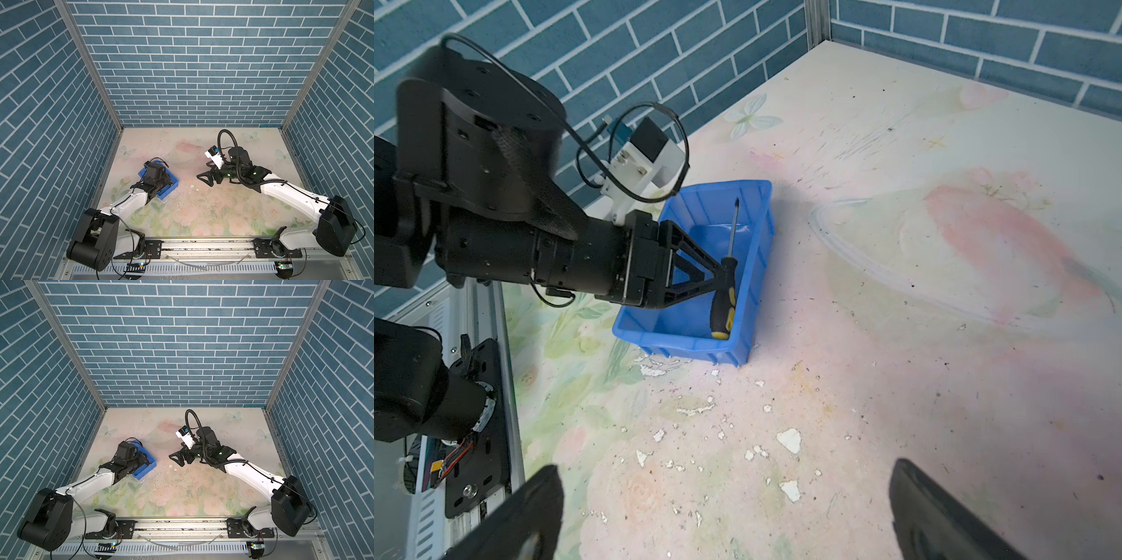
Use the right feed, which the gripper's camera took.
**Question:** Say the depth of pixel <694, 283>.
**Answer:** That's 0.256 m.

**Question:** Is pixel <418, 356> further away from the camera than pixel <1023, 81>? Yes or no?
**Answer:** No

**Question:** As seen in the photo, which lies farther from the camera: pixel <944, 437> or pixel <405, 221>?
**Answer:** My answer is pixel <944, 437>.

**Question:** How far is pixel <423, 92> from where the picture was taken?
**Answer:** Roughly 0.133 m.

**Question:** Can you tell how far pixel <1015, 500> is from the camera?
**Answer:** Around 0.240 m.

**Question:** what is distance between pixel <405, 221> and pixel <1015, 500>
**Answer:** Around 0.408 m, point to point.

